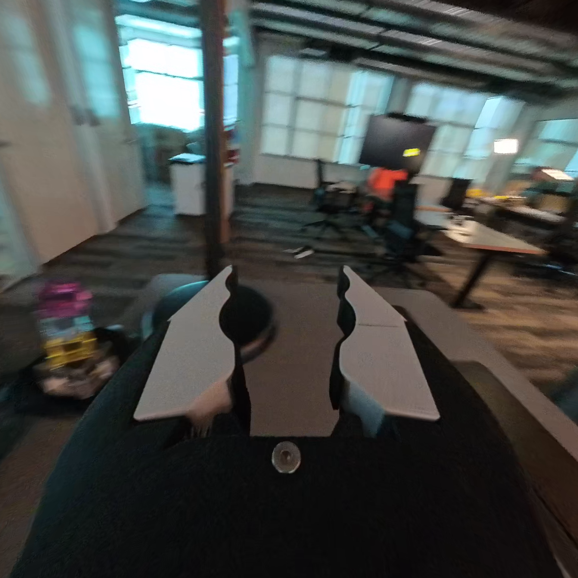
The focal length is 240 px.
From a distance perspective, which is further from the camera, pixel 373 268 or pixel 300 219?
pixel 300 219

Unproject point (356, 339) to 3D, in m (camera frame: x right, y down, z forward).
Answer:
(0.023, 0.018, 0.084)

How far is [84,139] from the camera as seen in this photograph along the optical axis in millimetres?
2333

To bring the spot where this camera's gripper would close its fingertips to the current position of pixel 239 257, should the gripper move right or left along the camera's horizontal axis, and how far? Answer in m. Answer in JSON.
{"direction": "left", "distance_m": 0.547}

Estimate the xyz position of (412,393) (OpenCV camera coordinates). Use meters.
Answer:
(0.034, 0.029, 0.067)

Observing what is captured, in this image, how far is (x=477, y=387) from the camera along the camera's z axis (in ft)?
1.37

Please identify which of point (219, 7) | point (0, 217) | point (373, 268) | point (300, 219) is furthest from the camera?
point (300, 219)

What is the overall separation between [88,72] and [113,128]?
55.3 centimetres

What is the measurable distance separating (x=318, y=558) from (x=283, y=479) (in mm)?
12

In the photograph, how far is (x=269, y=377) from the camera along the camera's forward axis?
0.38m

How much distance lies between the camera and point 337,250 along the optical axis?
3.23 metres

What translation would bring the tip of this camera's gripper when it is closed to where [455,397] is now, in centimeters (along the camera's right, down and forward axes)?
(4.5, 4.3, -8.8)

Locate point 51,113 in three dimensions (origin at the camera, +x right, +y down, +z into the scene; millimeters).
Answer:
(-2001, -1476, 2042)

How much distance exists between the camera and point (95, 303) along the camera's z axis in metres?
1.75

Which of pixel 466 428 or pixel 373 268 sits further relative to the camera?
pixel 373 268

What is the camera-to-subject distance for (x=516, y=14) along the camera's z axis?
3.37 m

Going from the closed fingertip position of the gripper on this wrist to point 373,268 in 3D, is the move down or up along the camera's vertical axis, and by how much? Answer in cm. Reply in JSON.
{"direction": "up", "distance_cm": 23.2}

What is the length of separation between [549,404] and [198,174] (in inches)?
154.39

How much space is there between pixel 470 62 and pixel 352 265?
4645 mm

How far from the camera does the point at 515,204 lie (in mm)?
4094

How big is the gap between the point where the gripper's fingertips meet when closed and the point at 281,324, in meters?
0.35

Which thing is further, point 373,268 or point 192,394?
point 373,268

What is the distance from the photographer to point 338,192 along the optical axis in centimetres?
323.1

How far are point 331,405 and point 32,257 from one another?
2577mm

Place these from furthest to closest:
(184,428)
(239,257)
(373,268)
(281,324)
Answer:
(373,268) → (239,257) → (281,324) → (184,428)

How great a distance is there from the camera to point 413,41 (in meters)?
3.97

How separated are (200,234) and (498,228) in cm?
498.0
